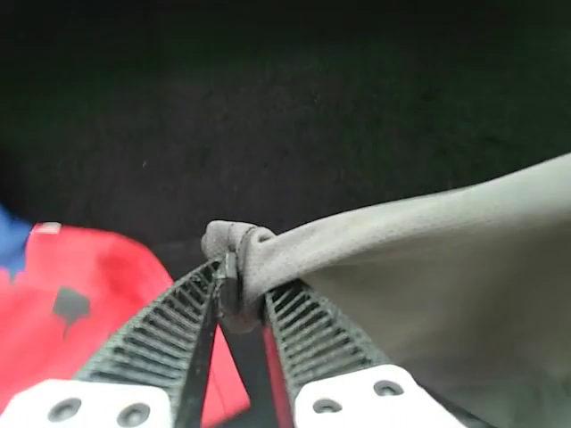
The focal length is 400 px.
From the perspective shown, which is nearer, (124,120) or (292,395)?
(292,395)

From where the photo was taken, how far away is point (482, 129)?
314 mm

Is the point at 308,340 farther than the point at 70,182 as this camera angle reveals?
No

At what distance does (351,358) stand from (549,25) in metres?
0.356

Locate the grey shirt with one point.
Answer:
[428, 258]

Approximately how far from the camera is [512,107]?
31.4 cm

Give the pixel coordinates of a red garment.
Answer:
(80, 303)

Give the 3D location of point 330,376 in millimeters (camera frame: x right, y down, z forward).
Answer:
(11, 34, 83)

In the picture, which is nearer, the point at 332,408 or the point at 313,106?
the point at 332,408

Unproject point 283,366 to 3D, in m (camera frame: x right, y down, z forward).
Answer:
(0.002, 0.034, 0.086)

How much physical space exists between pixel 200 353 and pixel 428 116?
11.21 inches

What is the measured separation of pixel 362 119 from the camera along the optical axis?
0.327 metres

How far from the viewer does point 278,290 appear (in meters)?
0.115

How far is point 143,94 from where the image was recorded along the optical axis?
0.352 metres

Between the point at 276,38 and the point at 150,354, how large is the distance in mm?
316

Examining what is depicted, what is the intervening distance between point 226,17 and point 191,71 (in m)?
0.057

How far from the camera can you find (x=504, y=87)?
12.49 inches

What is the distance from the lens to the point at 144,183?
0.338m

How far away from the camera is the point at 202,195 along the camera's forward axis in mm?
330
